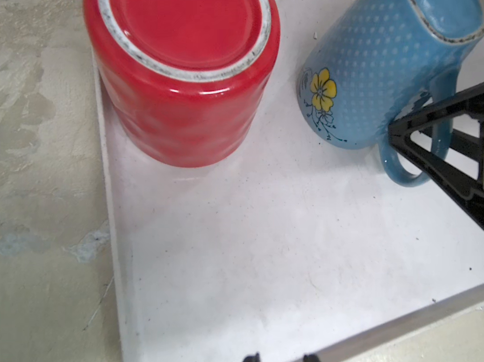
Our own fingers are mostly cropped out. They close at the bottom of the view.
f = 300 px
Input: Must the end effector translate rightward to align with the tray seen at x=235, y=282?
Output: no
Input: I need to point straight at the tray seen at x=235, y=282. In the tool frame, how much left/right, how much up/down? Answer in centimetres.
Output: left 3.0 cm / down 4.7 cm
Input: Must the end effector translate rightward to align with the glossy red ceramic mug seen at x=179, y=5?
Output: no
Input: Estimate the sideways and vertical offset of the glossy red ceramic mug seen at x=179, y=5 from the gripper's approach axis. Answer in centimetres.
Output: left 4.2 cm / up 9.0 cm
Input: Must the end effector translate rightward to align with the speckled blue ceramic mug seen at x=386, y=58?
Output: yes
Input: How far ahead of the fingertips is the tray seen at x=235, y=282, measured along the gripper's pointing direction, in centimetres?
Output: approximately 7.0 cm
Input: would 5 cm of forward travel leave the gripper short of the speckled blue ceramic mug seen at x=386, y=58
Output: yes
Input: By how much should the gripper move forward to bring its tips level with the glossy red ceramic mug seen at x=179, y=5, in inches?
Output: approximately 2.9 in
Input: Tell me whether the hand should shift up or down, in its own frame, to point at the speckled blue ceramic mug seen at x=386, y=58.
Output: up
